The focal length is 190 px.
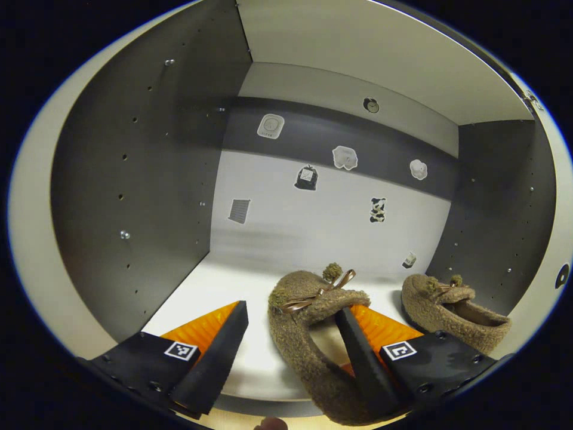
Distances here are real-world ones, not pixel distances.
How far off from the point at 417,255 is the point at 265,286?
0.371 metres

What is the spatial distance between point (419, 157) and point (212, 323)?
0.456 metres

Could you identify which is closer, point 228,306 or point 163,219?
point 228,306

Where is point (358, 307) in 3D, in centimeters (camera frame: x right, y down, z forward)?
(5.6, 8.2, 12.7)

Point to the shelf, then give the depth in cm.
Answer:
(209, 292), 23.8 cm

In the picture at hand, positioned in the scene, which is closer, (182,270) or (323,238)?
(182,270)

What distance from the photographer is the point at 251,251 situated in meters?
0.379

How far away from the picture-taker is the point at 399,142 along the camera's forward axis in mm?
312

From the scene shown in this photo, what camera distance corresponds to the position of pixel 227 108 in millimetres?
276

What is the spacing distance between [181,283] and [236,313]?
0.570ft

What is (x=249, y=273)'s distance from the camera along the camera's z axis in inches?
12.67

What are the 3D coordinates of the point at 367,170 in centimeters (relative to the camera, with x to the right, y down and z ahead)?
(15.3, -9.7, 33.2)

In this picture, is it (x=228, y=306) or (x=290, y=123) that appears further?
(x=290, y=123)

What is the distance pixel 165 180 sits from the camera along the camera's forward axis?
171 mm

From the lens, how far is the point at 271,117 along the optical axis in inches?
11.99

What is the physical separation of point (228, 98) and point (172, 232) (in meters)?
0.263

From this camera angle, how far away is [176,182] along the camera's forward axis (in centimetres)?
19.5

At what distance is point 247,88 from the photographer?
0.288m
